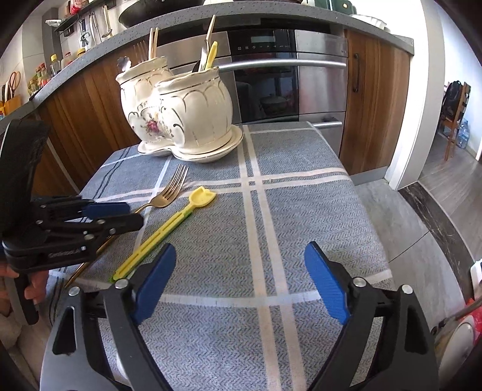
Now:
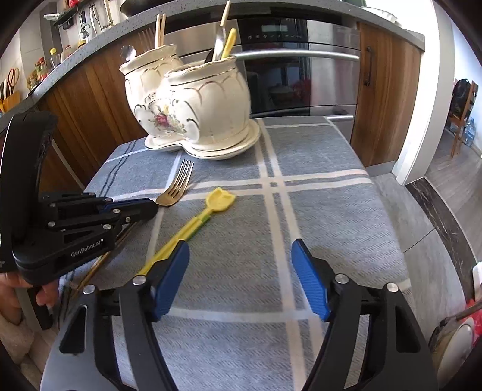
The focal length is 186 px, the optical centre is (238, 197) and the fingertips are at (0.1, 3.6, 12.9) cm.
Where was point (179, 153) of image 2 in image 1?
[169, 157]
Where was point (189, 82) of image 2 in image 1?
[175, 91]
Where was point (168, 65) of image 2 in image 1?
[159, 75]
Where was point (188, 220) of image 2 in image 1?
[172, 215]
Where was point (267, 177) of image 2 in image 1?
[247, 177]
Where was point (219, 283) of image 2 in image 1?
[197, 270]
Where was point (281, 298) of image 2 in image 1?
[253, 284]
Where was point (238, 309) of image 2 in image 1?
[212, 294]
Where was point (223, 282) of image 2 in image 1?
[200, 269]
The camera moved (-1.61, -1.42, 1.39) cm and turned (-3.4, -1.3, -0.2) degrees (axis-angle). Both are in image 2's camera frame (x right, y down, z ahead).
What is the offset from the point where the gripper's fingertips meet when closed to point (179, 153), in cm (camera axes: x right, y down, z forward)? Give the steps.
Match in image 1: (169, 157)
Lens distortion: small
Corrected for the turn = (169, 157) rotated by (3.4, 1.3, 0.2) degrees = (173, 145)
Disparity in y = 145 − 153 = -8 px, too small to triangulate
Estimated depth ≈ 25.8 cm
Right of the camera ≈ -8.7 cm
Down from the camera ≈ -6.5 cm
Offset = (right, down, depth) − fingertips = (-8.7, -6.5, 25.8) − (0.1, 3.6, 12.9) = (-8.8, -10.1, 12.9) cm
Would the fingertips close on that exact spot? no
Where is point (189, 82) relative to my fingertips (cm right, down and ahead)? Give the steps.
Match in image 1: (175, 91)
Lens distortion: too large to triangulate
Estimated depth ≈ 14.5 cm
Right of the camera ≈ -4.6 cm
Down from the camera ≈ -10.7 cm
Offset = (right, down, depth) − fingertips = (-4.6, -10.7, 14.5) − (0.1, 3.6, 12.9) = (-4.7, -14.3, 1.6) cm
Would the fingertips close on that exact spot? no
